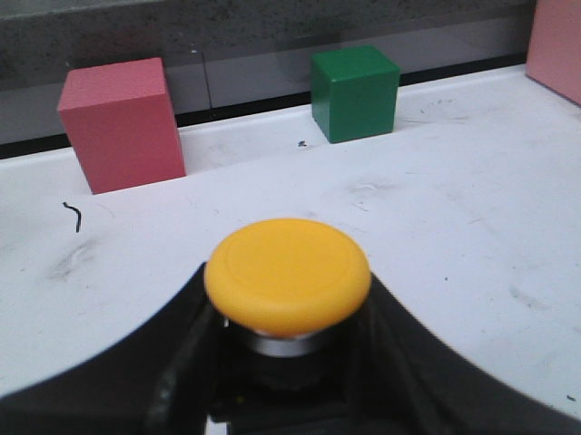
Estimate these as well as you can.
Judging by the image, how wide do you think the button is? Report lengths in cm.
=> 3.8
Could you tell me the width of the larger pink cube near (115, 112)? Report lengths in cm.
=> 5.9
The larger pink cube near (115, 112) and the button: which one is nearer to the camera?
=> button
